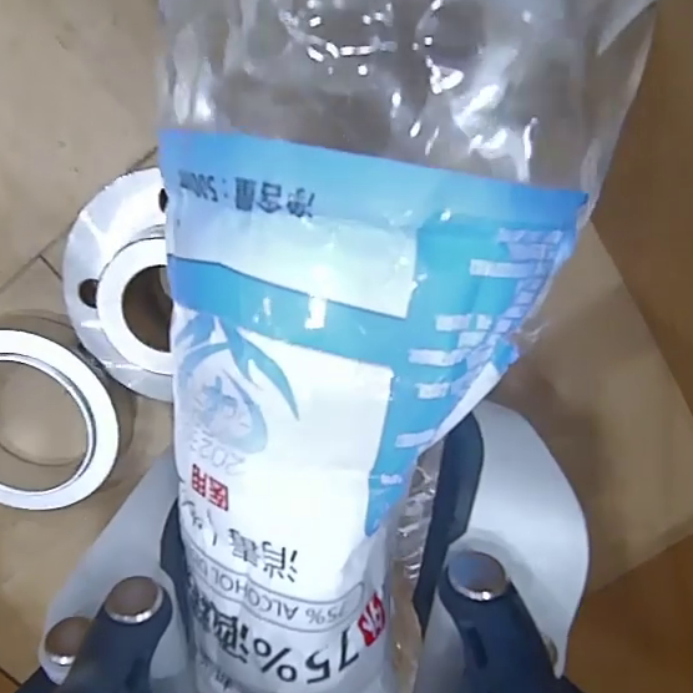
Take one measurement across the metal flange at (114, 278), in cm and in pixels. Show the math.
True span ≈ 4.8 cm
Edge pixels: (110, 183), (120, 381)
Span in the image = sqrt((120 - 110)^2 + (381 - 183)^2) = 198 px
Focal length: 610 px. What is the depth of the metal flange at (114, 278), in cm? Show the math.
Distance = focal length * true span / span in the image = 610 * 4.8 / 198 = 14.8 cm
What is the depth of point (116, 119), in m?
0.134
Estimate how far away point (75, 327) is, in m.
0.150
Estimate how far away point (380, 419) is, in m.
0.073
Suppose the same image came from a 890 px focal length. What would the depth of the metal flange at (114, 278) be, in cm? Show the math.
Distance = focal length * true span / span in the image = 890 * 4.8 / 198 = 21.6 cm
